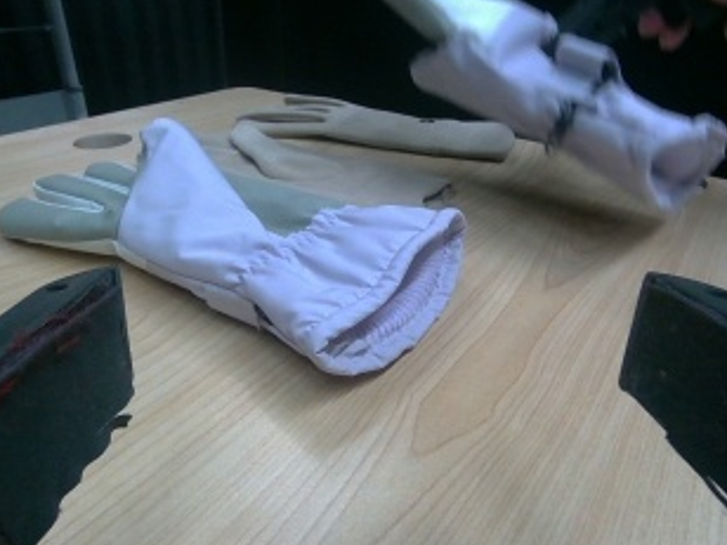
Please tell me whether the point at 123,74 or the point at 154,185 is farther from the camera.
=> the point at 123,74
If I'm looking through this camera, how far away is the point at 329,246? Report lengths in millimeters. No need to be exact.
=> ~212 mm
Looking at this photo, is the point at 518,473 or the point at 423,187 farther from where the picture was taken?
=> the point at 423,187
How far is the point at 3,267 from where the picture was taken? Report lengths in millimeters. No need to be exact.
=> ~249 mm
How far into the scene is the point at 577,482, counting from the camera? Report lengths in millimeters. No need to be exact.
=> ~159 mm
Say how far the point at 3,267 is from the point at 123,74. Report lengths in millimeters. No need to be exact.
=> ~1036 mm
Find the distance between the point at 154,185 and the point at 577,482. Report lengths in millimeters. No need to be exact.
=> ~212 mm
